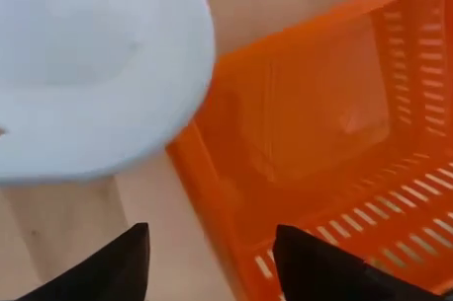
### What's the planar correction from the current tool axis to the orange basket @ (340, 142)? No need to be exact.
I'd say 0.06 m right and 0.02 m up.

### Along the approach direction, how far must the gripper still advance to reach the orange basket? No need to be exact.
Looks like 0.05 m.

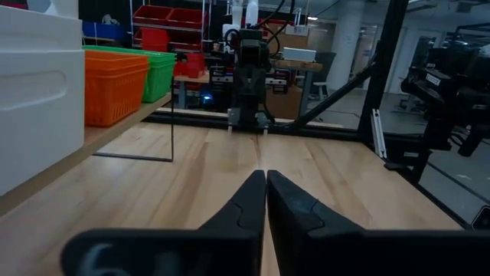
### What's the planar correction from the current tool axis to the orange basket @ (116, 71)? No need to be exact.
I'd say 0.15 m left and 0.04 m up.

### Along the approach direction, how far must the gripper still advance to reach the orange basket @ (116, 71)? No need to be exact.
Looks like 0.17 m.

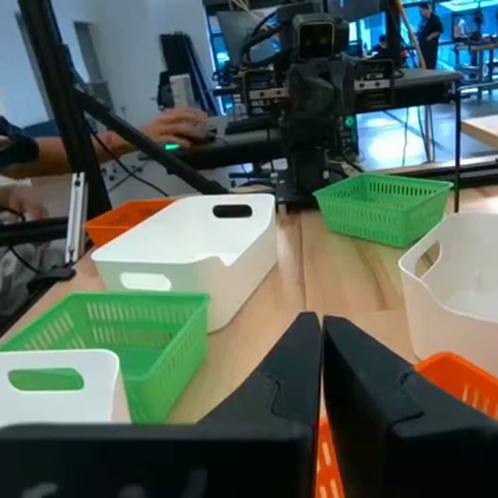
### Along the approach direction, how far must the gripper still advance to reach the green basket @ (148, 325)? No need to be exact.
Looks like 0.27 m.

